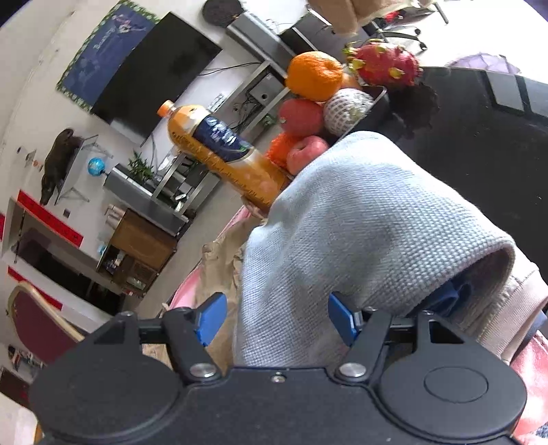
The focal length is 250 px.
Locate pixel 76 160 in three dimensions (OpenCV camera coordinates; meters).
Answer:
(-1.847, -0.710, 1.697)

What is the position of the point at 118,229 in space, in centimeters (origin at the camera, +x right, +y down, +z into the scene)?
(-147.4, -7.6, 200.8)

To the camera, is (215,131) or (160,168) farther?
(160,168)

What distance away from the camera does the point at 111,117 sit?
1.751 meters

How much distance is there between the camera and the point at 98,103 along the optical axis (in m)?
1.639

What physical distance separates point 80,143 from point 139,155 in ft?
2.064

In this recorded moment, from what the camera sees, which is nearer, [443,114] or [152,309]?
[443,114]

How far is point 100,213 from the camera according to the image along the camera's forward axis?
217.2cm

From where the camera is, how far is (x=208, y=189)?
7.652 ft

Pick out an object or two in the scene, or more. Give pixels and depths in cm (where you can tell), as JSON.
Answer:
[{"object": "grey knit garment", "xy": [360, 222]}, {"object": "fruit tray", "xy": [377, 98], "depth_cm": 37.7}]

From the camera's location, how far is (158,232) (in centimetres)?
224.8

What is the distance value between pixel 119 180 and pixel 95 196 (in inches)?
17.84

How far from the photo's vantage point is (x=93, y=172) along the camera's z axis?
1.866m

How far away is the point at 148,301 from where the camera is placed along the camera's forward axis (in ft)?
7.346

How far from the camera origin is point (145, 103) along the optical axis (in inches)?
70.65

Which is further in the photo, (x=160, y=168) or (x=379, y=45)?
(x=160, y=168)

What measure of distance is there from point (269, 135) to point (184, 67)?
993mm

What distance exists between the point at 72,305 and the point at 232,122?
3.082 metres
